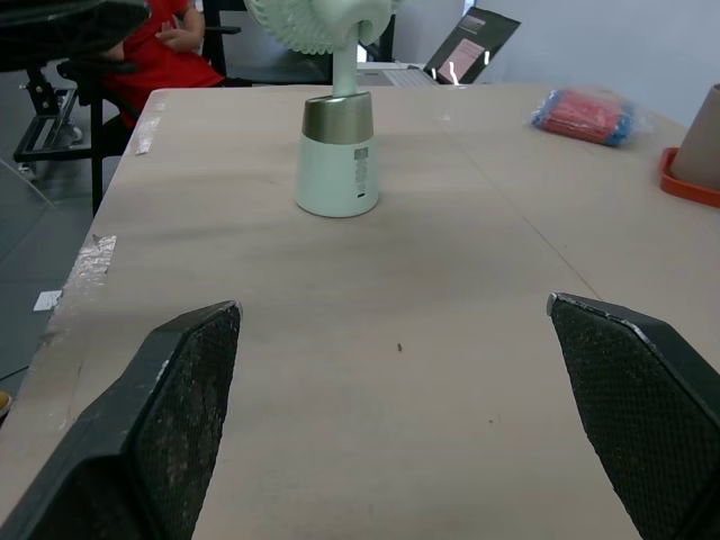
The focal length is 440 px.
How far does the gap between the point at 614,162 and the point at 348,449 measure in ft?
1.639

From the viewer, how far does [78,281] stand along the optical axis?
1.034 feet

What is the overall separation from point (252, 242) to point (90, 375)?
153mm

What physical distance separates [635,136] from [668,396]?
2.213 ft

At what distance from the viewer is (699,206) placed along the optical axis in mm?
460

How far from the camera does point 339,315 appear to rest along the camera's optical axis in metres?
0.298

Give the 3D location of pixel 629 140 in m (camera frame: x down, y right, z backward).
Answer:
(-0.176, 0.354, -0.581)

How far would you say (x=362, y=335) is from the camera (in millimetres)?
285

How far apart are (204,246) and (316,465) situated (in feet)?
0.681

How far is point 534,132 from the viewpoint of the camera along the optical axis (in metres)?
0.602

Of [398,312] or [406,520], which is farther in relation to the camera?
[398,312]

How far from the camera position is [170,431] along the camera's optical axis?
2.55 inches

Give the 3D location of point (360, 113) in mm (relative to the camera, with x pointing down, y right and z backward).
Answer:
(-131, -2, -362)

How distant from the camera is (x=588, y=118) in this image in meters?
0.583

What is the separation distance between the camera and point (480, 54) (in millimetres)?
1045

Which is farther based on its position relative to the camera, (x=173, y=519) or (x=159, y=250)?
(x=159, y=250)

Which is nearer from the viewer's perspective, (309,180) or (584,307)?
(584,307)

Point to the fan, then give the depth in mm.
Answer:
(333, 158), 370 mm
